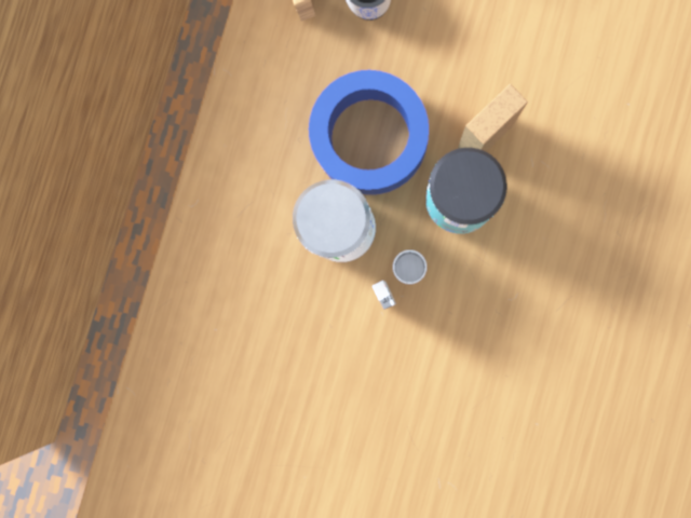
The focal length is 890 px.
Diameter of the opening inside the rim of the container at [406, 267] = 3 centimetres
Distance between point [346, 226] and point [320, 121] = 13 centimetres
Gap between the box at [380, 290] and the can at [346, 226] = 3 centimetres
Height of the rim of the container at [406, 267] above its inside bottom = 4 centimetres
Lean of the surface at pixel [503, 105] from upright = 90 degrees
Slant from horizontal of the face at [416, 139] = 0 degrees
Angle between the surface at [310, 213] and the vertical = 90 degrees
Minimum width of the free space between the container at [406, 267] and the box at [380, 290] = 1 centimetre
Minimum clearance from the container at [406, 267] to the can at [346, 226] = 3 centimetres
